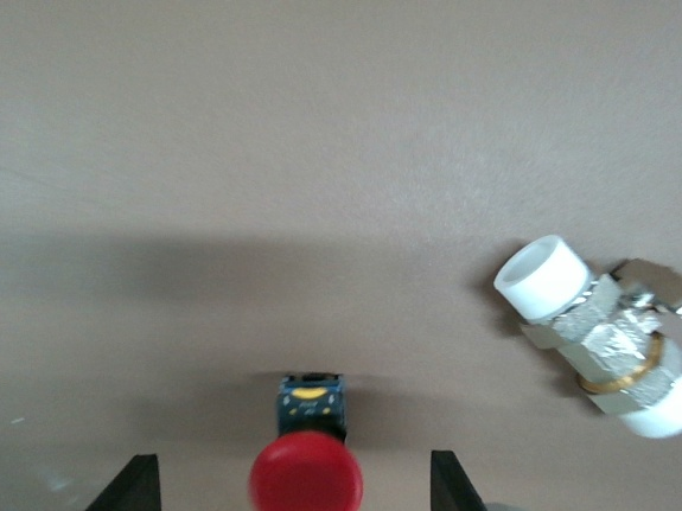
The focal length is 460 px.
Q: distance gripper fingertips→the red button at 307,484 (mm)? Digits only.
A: 14
